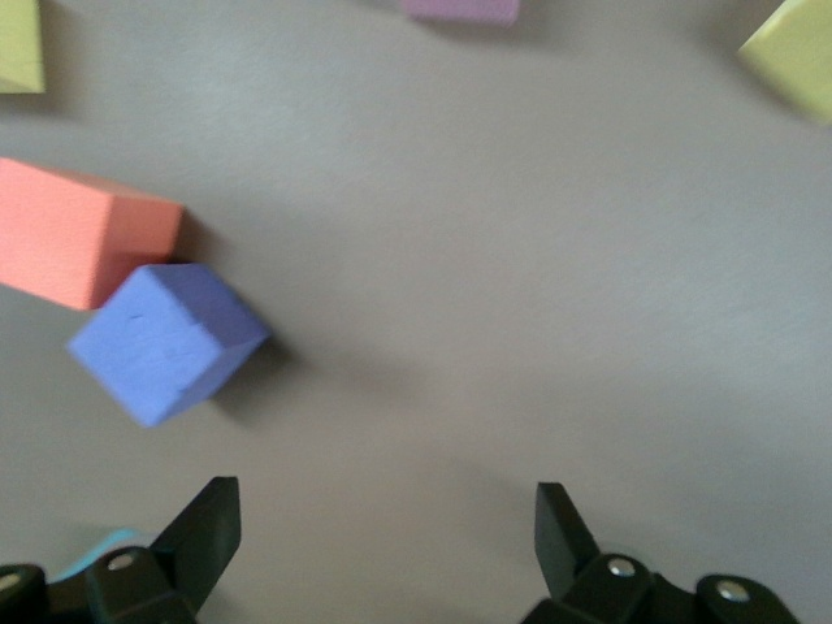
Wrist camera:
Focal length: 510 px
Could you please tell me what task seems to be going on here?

Picking up or sorting blocks

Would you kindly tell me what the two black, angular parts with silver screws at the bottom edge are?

They appear to be the fingers of a gripper.

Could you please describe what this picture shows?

Several colourful blocks are scattered on a plain grey surface, with the black jaws of a gripper reaching in from the bottom edge.

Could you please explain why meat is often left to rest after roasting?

Resting helps the meat keep its juices when it is carved.

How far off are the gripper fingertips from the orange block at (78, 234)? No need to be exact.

201mm

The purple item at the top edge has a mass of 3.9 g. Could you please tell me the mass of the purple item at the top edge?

3.9 g

